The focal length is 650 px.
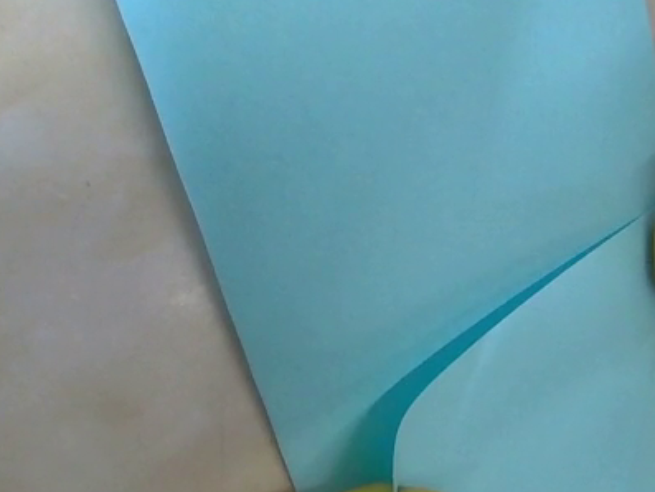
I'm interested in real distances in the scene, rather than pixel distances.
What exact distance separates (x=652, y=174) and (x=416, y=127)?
0.054 metres

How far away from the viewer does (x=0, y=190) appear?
0.081 metres

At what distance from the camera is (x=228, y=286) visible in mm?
89

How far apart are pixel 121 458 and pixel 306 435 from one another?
0.024 m

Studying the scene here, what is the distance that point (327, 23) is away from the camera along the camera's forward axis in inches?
3.93

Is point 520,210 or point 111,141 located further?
point 520,210

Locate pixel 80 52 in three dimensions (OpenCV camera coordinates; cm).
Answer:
(-3.1, -2.4, 8.6)

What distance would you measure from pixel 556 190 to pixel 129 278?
0.072 metres

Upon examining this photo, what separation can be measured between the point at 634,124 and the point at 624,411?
2.18 inches

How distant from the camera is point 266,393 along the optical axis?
8.9 centimetres

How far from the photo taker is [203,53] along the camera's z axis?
0.092m

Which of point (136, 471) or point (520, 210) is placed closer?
point (136, 471)

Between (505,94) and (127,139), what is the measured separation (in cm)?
6.2

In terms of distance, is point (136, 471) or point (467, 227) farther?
point (467, 227)

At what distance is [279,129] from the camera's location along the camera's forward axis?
0.309 feet

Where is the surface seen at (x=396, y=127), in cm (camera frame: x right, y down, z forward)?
(1.1, -1.8, 10.1)

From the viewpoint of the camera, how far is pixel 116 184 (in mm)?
85

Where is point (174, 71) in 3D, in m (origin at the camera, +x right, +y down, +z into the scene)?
(-0.020, -0.023, 0.090)

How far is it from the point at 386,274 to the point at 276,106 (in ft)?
0.095

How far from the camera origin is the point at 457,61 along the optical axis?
0.108 meters

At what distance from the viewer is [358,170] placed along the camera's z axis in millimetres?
97
